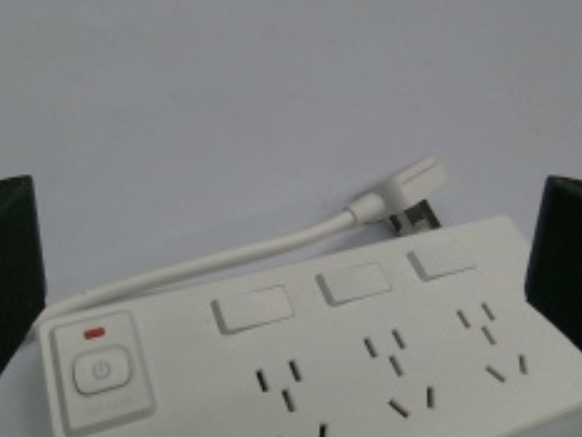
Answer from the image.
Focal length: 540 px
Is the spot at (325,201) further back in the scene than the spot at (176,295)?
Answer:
Yes
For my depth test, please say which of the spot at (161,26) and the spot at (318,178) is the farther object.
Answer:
The spot at (161,26)
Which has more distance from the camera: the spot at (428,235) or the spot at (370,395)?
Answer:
The spot at (428,235)
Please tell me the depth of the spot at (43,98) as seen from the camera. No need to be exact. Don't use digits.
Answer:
Eleven inches
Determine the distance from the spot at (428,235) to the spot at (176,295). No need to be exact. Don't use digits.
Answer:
Five inches
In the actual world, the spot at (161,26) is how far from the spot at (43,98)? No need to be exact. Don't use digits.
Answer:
Four inches
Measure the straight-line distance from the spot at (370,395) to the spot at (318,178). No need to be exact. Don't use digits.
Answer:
Five inches
